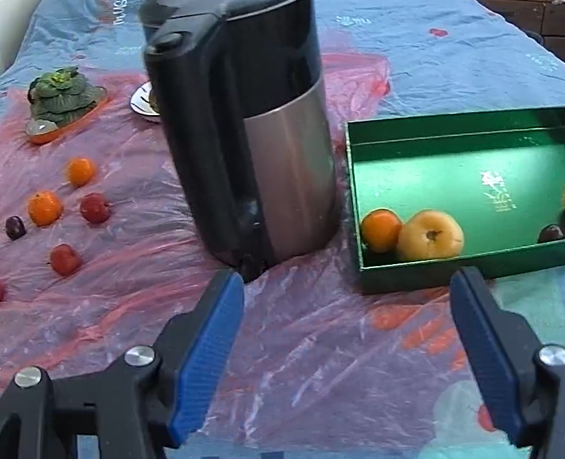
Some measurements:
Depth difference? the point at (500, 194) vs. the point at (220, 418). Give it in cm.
10.4 cm

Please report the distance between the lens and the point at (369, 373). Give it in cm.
27.4 cm

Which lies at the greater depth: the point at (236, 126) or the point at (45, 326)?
The point at (45, 326)

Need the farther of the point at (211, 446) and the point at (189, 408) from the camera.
The point at (211, 446)

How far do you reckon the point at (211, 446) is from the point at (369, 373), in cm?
12.5 cm

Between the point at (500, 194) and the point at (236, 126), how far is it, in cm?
27.9 cm

